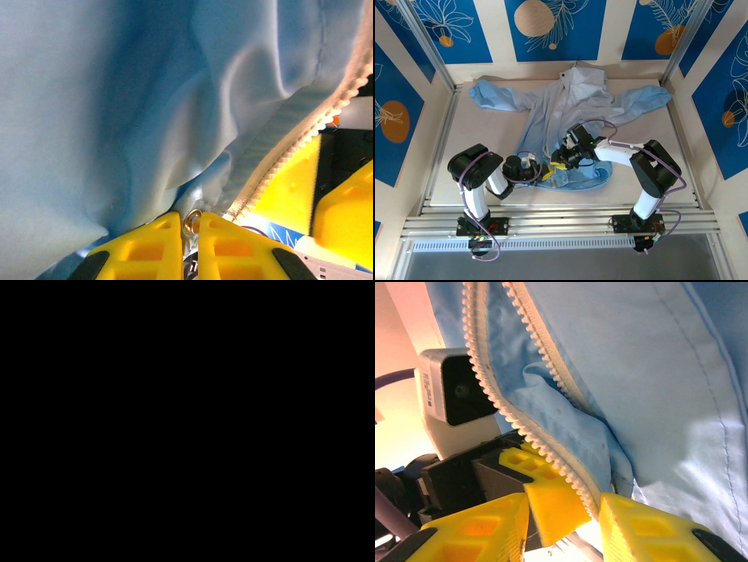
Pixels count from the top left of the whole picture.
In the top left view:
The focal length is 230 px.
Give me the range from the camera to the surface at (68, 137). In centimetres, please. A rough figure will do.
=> Estimated at 6 centimetres.
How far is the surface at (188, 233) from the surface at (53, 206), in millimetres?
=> That's roughly 46 millimetres.
